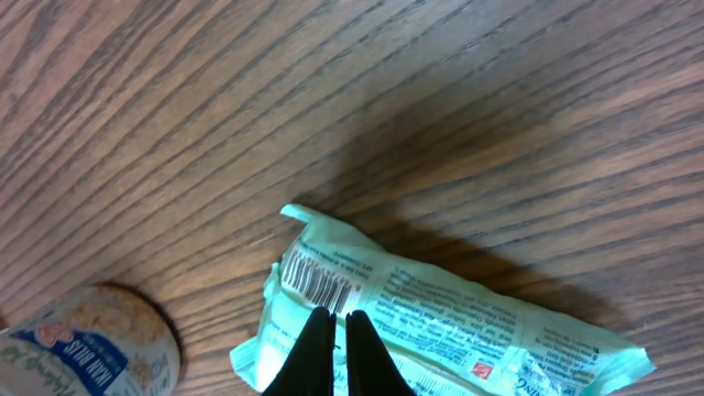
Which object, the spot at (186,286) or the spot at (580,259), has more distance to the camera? the spot at (186,286)
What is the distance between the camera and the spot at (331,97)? 12.1cm
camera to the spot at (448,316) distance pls 11.6cm
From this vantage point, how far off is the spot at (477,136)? 11.4cm
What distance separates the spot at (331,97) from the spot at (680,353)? 14.3cm
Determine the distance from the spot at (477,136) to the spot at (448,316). 5.9cm
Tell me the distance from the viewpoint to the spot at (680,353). 11.7cm
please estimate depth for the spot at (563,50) 10.2cm
